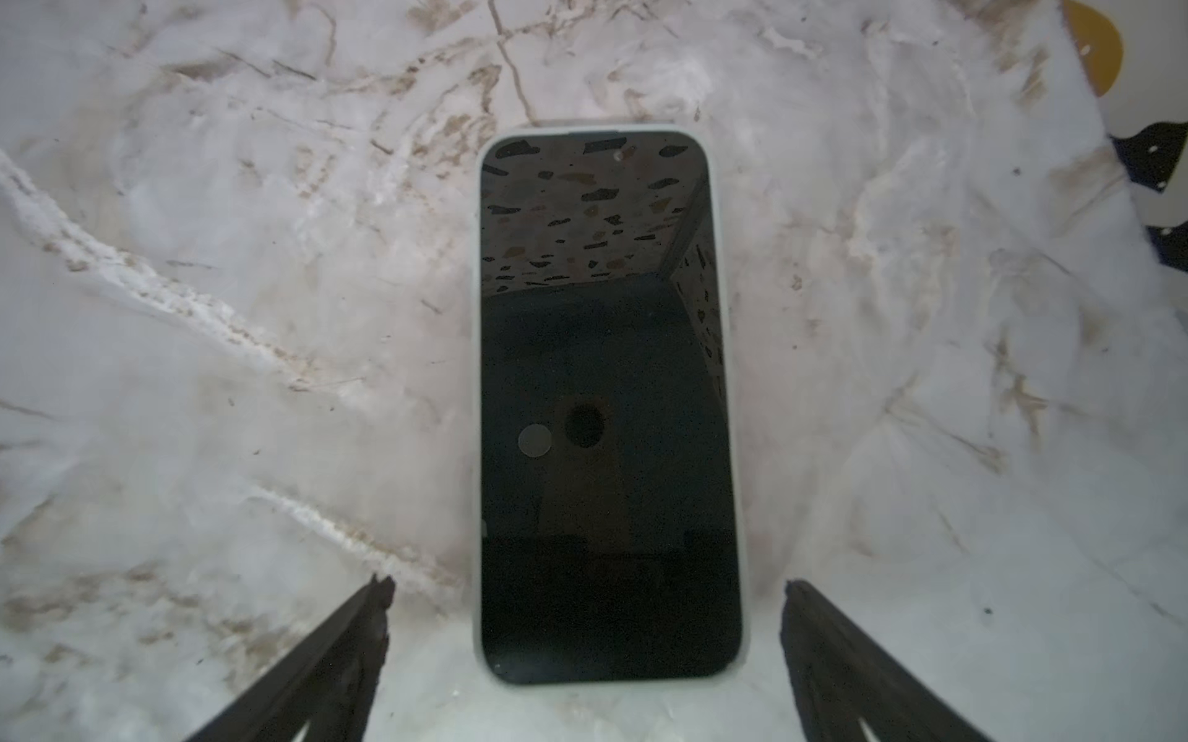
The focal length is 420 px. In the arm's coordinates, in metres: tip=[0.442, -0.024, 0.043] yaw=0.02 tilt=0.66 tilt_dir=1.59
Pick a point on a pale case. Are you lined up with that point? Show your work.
Pale case: at (478, 514)
Where the gripper would land, going straight down: (581, 579)
Gap right in the picture ≈ -0.029 m
Gap up in the picture ≈ 0.017 m
Picture right, in the arm's axes = (cos(yaw), sin(yaw)) = (cos(0.02), sin(0.02)) = (1.000, 0.020)
Picture up, in the arm's axes = (-sin(yaw), cos(yaw)) = (-0.020, 1.000)
Move = gap right * picture right + gap up * picture up = -0.029 * (1.000, 0.020) + 0.017 * (-0.020, 1.000) = (-0.029, 0.016) m
Target = tip + move = (0.442, -0.024) + (-0.029, 0.016) = (0.413, -0.008) m
Length of the move = sqrt((-0.029)^2 + 0.016^2) = 0.033 m
Lined up (within 0.02 m)? 0.033 >= 0.02, so no
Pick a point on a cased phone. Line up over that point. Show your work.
Cased phone: at (607, 412)
Where the gripper would land, going straight down: (581, 579)
Gap right in the picture ≈ 0.007 m
Gap up in the picture ≈ 0.043 m
Picture right, in the arm's axes = (cos(yaw), sin(yaw)) = (cos(0.02), sin(0.02)) = (1.000, 0.020)
Picture up, in the arm's axes = (-sin(yaw), cos(yaw)) = (-0.020, 1.000)
Move = gap right * picture right + gap up * picture up = 0.007 * (1.000, 0.020) + 0.043 * (-0.020, 1.000) = (0.006, 0.043) m
Target = tip + move = (0.442, -0.024) + (0.006, 0.043) = (0.448, 0.019) m
Length of the move = sqrt(0.006^2 + 0.043^2) = 0.043 m
Lined up before the move (within 0.02 m)? 0.043 >= 0.02, so no
